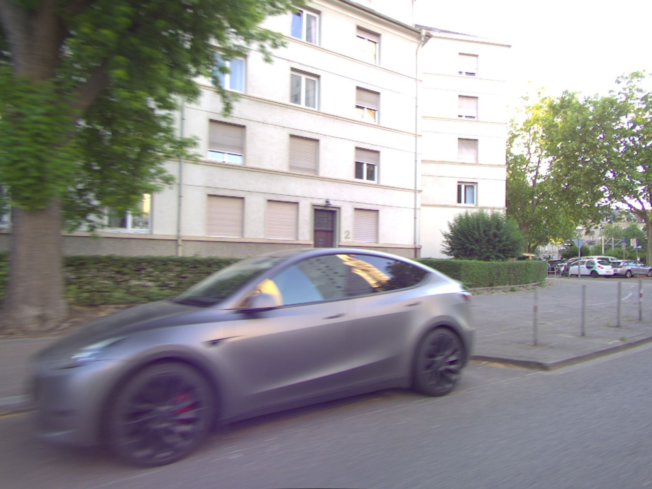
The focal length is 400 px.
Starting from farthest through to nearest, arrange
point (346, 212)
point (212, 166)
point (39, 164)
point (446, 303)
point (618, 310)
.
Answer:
point (346, 212) > point (212, 166) > point (618, 310) > point (39, 164) > point (446, 303)

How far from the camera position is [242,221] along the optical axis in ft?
56.6

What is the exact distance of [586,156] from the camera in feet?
106

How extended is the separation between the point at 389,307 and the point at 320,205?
50.7ft

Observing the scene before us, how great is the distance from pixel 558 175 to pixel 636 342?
114 ft

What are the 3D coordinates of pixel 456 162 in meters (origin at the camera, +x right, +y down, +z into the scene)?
(9.33, -5.64, 29.02)

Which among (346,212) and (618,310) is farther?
(346,212)

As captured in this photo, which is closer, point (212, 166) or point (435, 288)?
point (435, 288)

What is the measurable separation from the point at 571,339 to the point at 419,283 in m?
3.86

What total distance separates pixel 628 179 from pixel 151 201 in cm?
3480

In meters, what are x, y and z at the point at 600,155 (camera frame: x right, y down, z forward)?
(21.28, -6.64, 31.49)

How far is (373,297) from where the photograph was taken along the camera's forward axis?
410cm

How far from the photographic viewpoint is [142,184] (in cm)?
823

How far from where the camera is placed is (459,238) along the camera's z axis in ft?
66.3

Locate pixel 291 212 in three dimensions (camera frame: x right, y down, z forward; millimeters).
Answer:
(-1595, -1412, 18736)

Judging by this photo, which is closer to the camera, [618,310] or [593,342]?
[593,342]

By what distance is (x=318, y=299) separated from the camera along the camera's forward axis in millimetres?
3799

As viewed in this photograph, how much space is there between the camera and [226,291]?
3.46 m

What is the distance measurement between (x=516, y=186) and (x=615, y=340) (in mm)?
46072

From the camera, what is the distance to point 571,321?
855cm

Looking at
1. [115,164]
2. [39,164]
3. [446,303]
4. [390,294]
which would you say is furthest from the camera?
[115,164]

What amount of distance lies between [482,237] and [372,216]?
549cm

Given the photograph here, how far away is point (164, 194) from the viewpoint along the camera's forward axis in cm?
1554
